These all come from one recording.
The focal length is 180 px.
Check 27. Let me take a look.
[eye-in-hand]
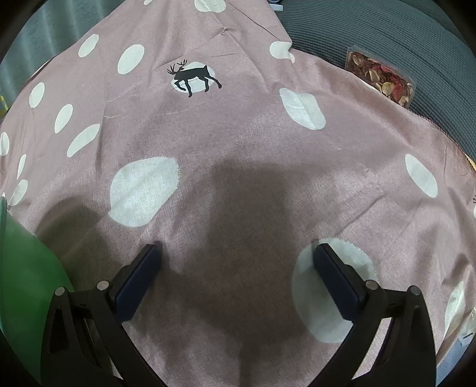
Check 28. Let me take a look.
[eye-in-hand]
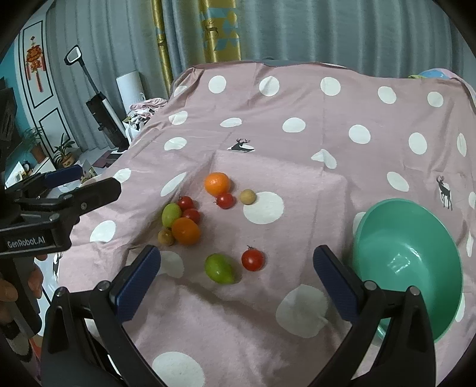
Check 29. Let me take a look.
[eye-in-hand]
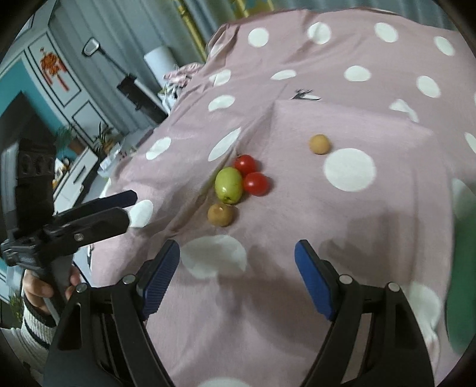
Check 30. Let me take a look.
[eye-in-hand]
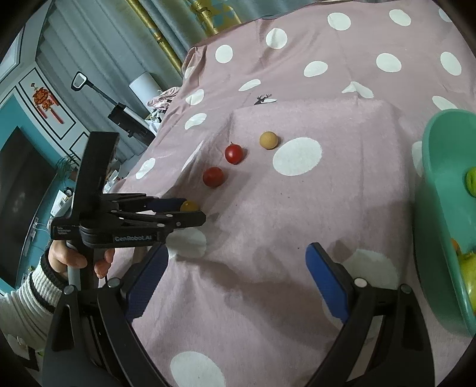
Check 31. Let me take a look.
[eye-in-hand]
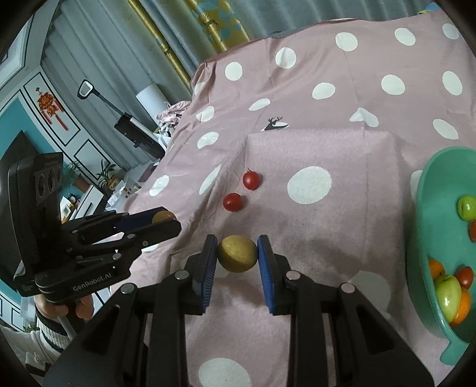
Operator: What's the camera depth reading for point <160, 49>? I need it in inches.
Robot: 33.5
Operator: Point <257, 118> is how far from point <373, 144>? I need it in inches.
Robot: 12.4
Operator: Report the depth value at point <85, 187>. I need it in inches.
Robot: 63.5
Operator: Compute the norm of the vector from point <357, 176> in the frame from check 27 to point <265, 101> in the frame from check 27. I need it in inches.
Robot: 5.1
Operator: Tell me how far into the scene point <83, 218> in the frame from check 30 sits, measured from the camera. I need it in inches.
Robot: 4.6
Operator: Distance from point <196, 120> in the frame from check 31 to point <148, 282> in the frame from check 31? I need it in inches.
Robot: 21.2
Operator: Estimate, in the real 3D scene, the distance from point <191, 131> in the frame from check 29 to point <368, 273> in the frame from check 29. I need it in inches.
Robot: 15.4
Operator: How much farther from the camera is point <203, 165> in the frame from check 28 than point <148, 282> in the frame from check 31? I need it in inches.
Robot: 4.0
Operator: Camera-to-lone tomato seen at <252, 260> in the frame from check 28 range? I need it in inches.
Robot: 8.7
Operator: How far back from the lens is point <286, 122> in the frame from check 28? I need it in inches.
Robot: 20.1
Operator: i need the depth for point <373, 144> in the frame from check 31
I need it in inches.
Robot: 8.5
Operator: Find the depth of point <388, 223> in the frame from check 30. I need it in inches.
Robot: 4.1
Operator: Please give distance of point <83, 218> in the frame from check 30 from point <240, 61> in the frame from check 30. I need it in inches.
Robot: 23.3
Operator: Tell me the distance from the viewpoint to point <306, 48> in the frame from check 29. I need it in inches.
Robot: 14.3
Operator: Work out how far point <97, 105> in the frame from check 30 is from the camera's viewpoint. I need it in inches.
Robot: 53.0
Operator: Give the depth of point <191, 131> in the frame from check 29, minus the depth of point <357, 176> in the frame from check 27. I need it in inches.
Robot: 9.3
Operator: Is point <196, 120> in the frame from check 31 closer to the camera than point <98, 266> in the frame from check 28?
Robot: Nope.
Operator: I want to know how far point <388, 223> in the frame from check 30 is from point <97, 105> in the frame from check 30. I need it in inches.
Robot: 89.9
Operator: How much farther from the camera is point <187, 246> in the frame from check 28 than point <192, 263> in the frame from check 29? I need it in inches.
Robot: 3.8
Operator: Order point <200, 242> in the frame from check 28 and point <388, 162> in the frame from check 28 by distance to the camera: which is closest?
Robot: point <200, 242> in the frame from check 28
